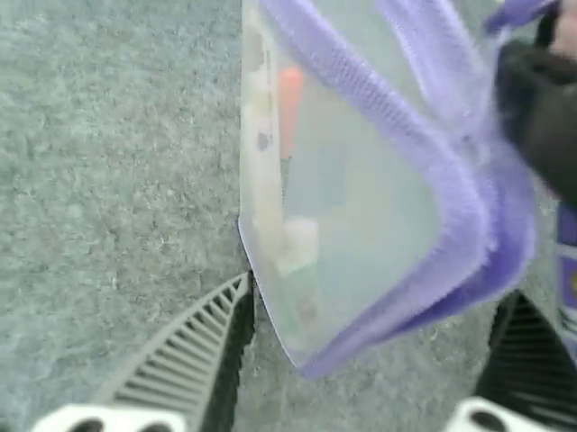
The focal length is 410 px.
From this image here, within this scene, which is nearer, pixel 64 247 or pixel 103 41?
pixel 64 247

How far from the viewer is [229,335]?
101mm

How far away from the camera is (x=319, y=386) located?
0.939ft

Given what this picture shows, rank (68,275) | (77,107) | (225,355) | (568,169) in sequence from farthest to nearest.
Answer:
(77,107)
(68,275)
(225,355)
(568,169)

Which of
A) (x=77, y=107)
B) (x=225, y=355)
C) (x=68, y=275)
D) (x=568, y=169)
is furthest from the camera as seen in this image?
(x=77, y=107)

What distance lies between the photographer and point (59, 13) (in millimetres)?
298

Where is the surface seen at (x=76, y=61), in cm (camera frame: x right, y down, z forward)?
(-15.1, -11.1, 29.2)

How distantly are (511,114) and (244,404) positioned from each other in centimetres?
24.6

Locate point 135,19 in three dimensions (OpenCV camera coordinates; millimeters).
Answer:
(-117, -153, 316)

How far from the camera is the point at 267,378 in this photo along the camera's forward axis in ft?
0.908

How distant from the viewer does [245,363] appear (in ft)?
0.903

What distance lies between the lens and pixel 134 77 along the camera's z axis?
0.303 meters

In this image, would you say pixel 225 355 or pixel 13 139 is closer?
pixel 225 355

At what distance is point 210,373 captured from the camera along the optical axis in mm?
88

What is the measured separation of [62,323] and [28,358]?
0.025m

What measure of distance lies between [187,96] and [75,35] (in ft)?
0.291

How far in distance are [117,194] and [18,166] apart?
6.2 cm

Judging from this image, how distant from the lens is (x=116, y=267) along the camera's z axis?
265 millimetres

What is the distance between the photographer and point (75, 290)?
0.254 m

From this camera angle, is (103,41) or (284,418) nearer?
(284,418)

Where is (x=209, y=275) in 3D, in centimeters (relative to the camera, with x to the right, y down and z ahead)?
(-5.4, 4.1, 28.2)

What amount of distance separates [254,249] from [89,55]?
0.608 feet

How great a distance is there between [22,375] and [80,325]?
3.9 centimetres
